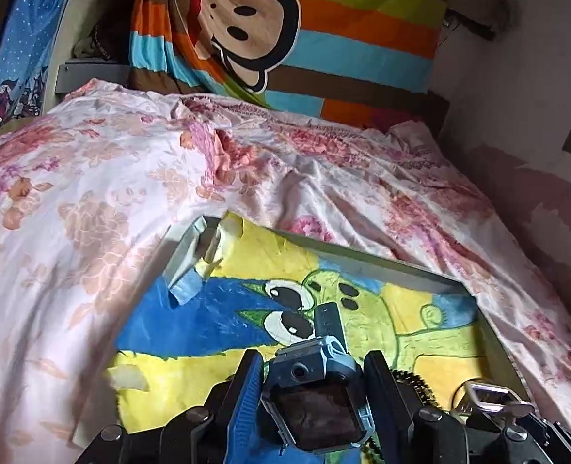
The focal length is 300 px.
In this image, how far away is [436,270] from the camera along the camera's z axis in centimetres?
49.1

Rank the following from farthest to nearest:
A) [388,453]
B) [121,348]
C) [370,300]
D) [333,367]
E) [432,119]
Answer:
[432,119] > [370,300] > [121,348] > [333,367] > [388,453]

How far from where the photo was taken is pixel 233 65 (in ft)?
3.89

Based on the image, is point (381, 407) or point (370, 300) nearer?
point (381, 407)

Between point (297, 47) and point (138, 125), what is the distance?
1120mm

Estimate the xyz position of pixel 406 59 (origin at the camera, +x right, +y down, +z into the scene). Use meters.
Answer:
(0.589, -0.935, 1.280)

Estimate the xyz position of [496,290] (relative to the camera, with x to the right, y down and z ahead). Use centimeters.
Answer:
(45.3, 11.0, 51.6)

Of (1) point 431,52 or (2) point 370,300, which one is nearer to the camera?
(2) point 370,300

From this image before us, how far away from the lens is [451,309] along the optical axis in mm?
322

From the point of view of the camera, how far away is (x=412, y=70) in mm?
1304

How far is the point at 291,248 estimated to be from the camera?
329 millimetres

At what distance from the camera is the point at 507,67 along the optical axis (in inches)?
43.42

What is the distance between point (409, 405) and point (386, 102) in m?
1.57

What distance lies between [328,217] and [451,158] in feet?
4.48

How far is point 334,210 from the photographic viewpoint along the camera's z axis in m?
0.51

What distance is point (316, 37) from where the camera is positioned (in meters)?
1.22

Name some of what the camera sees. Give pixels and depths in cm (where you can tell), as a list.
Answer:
- black beaded bracelet (414, 383)
- blue smartwatch (318, 401): 10.1 cm
- striped monkey blanket (269, 28): 116.7 cm
- pink floral bedspread (51, 236)
- grey tray (458, 284): 35.0 cm

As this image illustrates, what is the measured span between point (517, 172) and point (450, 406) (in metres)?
1.23
